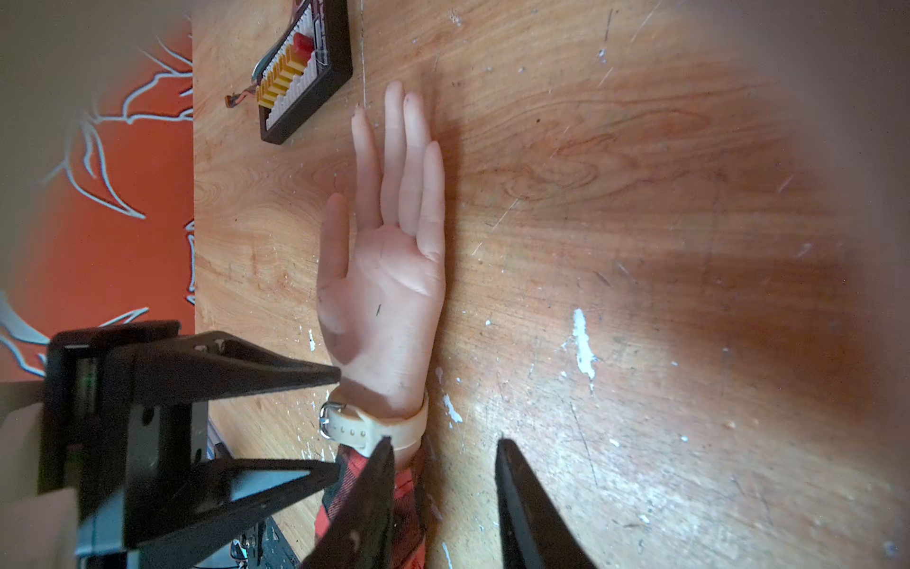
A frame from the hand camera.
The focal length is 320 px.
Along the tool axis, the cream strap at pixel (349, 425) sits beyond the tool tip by 0.062 metres.
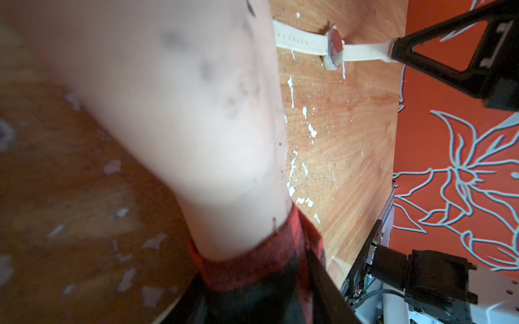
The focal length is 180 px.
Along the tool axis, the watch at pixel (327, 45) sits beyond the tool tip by 0.121 metres.
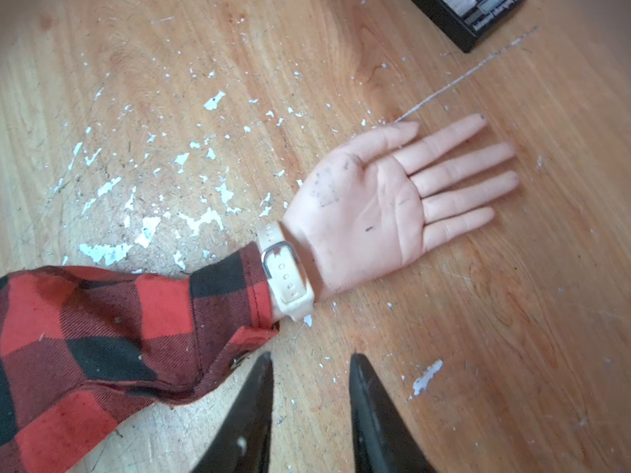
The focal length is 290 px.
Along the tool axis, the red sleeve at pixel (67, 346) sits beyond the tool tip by 0.037 metres.
